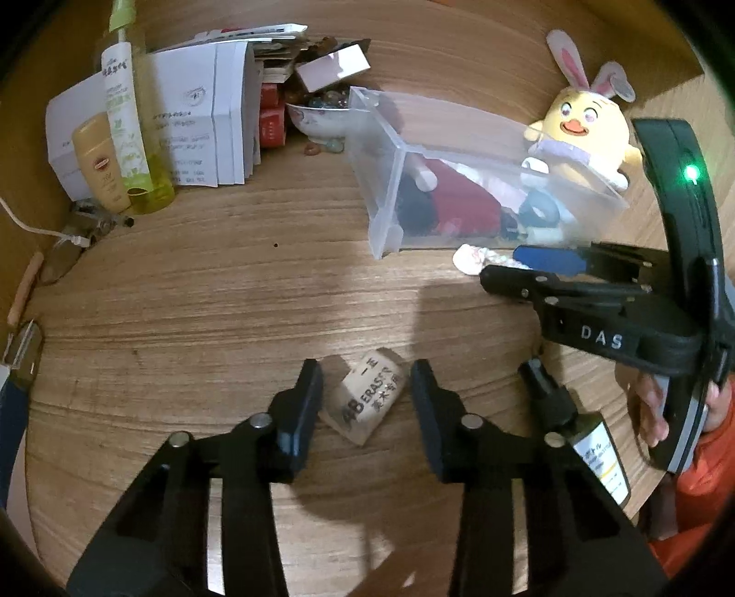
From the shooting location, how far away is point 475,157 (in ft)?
0.440

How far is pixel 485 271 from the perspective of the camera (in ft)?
0.558

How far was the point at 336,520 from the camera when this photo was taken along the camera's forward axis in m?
0.089

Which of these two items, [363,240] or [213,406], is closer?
[213,406]

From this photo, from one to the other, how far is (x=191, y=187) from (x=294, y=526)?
10.82 inches

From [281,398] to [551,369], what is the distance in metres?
0.155

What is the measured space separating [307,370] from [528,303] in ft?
0.507

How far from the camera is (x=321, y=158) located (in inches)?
10.49

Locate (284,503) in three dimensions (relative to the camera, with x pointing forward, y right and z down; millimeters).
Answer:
(91, -34, 85)

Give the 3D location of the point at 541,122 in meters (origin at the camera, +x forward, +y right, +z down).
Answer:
(0.342, 0.298, -0.297)

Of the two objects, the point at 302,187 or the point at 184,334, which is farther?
the point at 302,187

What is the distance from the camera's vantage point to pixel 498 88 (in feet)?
1.018

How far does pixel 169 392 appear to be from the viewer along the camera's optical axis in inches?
4.34

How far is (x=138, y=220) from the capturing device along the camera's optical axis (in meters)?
0.183

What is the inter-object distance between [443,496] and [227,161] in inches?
10.78

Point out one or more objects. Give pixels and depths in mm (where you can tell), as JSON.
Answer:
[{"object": "small labelled bottle", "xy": [597, 455]}, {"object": "paper-wrapped eraser", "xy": [368, 402], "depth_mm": 121}]

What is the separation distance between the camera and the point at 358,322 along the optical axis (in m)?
0.151

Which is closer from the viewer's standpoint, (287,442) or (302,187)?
(287,442)
